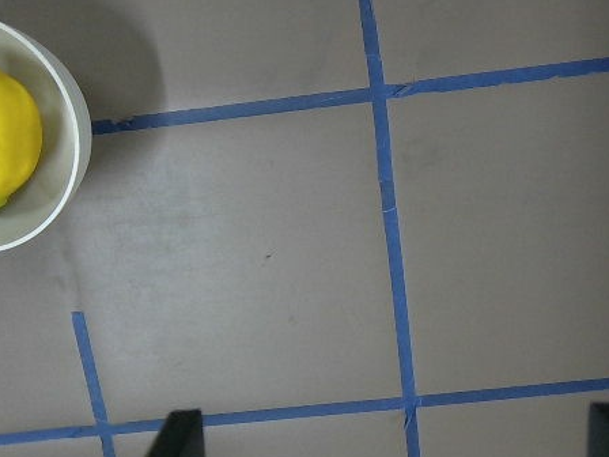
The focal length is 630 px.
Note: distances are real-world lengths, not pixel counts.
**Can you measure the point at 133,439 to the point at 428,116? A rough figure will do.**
348 mm

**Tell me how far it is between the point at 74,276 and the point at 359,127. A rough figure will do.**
245 mm

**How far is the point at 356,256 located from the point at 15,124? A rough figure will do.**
248 mm

